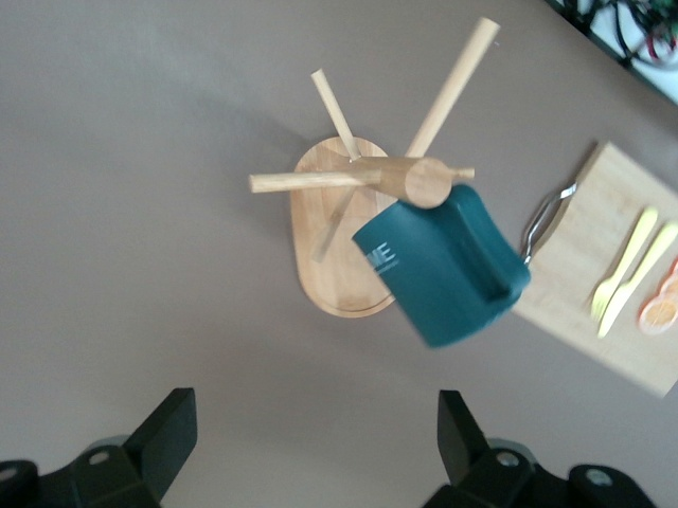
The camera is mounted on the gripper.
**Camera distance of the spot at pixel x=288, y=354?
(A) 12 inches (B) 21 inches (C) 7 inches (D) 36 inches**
B

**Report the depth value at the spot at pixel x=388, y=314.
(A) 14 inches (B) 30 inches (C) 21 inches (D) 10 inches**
C

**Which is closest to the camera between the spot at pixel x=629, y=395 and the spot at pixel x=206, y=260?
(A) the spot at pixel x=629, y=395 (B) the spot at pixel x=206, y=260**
B

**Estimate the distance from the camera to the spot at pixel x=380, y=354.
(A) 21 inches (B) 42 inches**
A

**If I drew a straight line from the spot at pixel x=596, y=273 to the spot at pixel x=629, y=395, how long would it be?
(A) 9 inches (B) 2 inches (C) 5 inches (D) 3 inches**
A

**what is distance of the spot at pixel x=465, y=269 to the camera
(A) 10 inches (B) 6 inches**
A

